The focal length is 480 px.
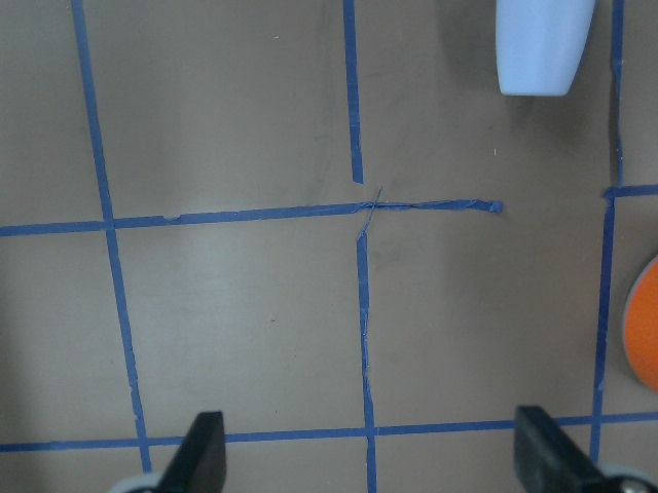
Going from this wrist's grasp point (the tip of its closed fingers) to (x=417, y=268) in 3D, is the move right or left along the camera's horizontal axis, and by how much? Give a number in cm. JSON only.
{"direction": "right", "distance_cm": 7.3}

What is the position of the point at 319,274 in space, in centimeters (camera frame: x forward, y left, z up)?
(47.0, 1.1, -2.6)

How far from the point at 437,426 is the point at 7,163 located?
0.501 m

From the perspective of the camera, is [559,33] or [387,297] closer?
[559,33]

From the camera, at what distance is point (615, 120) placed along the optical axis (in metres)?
0.436

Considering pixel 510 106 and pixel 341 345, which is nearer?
pixel 510 106

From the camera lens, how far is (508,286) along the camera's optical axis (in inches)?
18.42

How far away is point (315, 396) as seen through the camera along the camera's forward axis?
19.45 inches

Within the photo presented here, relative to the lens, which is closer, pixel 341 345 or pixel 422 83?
pixel 422 83

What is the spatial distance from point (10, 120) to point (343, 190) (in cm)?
32.1

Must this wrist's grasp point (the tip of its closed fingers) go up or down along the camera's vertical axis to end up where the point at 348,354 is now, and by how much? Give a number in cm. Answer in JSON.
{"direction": "down", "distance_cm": 5.1}

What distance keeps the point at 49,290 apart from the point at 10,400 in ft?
0.437

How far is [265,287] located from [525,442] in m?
0.358

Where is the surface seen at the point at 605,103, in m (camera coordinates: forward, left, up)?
(0.434, -0.250, 0.132)

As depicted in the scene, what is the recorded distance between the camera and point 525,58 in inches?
14.57

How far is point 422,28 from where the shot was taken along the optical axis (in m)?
0.426

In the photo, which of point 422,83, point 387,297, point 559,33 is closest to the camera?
point 559,33

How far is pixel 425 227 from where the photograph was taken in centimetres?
45.9

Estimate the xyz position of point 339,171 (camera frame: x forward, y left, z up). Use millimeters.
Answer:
(451, -9, 73)

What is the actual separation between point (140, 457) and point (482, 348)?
37.9 cm

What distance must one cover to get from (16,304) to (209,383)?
0.689 ft

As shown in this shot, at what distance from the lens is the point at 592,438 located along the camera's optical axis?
0.496m

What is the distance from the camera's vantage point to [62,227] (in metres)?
0.467

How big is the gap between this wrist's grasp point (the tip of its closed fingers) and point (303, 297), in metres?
0.317

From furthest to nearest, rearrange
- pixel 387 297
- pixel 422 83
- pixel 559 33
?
pixel 387 297, pixel 422 83, pixel 559 33

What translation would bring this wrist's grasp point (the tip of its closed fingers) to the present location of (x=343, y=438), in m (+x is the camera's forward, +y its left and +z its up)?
(0.342, -0.002, -0.142)

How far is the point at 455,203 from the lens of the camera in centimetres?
45.4
